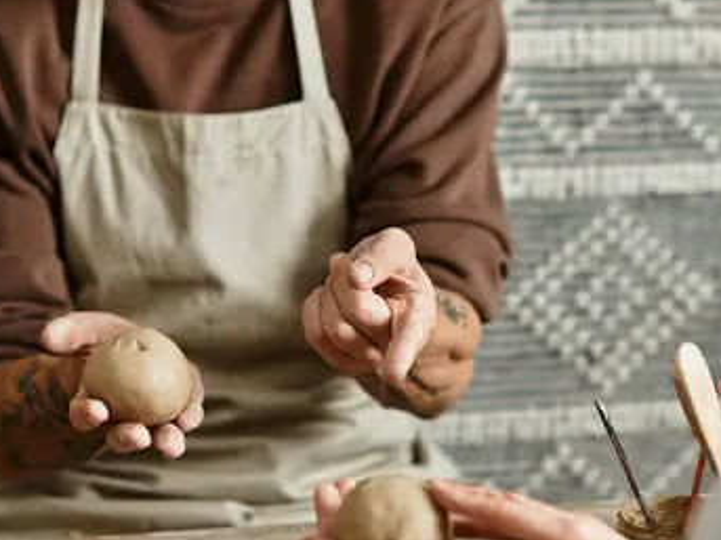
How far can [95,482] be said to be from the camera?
1808 mm

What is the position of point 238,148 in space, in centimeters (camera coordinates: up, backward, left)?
(13, -183, 13)

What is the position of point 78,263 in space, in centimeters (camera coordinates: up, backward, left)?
(1, -185, 31)

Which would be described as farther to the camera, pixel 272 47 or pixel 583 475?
pixel 583 475

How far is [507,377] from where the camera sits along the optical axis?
226 centimetres

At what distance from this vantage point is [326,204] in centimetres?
185

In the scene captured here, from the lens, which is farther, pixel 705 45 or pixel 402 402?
pixel 705 45

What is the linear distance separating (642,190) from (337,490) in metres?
1.26

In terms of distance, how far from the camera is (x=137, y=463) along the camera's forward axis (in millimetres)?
1820

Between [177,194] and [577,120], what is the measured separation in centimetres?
64

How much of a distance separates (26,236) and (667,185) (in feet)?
3.01

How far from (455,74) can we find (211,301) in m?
0.38

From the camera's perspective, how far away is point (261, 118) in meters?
1.83

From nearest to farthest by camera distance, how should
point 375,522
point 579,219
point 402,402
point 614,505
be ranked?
1. point 375,522
2. point 614,505
3. point 402,402
4. point 579,219

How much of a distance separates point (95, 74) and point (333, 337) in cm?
45

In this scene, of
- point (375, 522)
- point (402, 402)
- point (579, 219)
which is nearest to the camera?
point (375, 522)

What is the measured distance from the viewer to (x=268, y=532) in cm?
140

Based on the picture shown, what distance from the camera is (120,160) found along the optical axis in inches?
72.0

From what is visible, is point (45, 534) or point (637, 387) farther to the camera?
point (637, 387)

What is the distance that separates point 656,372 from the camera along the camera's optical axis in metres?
2.34

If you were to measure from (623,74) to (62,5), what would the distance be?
78cm

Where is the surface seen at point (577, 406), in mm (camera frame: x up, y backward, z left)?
(-188, -2304, -299)

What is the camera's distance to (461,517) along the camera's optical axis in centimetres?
107
